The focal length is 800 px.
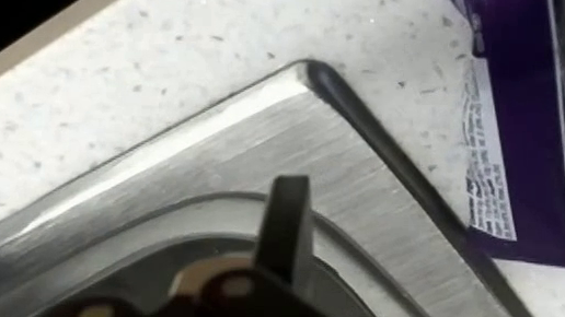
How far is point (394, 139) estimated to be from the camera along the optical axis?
9.88 inches

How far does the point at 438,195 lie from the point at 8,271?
150 millimetres

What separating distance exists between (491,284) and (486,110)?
9.7cm

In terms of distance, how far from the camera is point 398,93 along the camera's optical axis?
241 millimetres

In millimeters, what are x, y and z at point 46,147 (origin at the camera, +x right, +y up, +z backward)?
(-74, 4, -263)

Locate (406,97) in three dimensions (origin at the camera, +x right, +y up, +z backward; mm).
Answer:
(38, 19, -242)

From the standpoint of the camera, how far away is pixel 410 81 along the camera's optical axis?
0.782 feet

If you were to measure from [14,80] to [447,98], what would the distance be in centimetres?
13.1

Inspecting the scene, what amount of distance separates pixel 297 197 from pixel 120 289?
0.572 feet

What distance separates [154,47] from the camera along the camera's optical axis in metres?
0.24

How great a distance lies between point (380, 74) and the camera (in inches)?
9.37

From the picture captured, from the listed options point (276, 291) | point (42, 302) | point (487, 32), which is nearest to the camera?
point (276, 291)

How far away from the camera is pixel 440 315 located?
29.2cm

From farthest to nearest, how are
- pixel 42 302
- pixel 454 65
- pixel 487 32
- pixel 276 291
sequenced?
1. pixel 42 302
2. pixel 454 65
3. pixel 487 32
4. pixel 276 291

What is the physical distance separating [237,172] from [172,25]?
52 mm

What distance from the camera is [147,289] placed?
30.6cm

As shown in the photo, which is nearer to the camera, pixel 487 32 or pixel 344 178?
pixel 487 32

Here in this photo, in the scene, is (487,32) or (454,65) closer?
(487,32)

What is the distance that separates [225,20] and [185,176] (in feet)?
0.18

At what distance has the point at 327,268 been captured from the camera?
28.1cm

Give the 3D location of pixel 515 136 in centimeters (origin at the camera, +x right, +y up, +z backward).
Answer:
(6.3, 0.6, -20.9)

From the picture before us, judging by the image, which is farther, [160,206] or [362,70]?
[160,206]

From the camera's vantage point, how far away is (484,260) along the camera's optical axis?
276 mm
